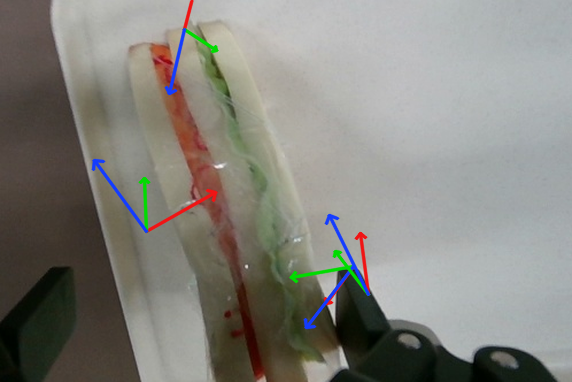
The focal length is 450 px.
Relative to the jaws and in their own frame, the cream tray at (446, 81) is 11 cm to the right, 7 cm up and 6 cm forward.
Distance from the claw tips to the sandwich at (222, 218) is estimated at 3 cm.
